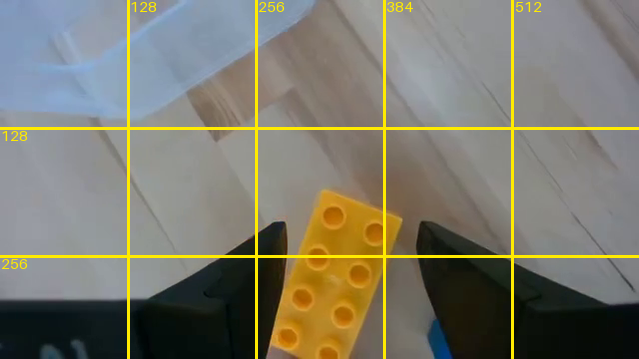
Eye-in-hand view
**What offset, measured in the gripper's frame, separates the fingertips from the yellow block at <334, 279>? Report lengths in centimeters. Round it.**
1 centimeter left, then 2 centimeters down, then 0 centimeters forward

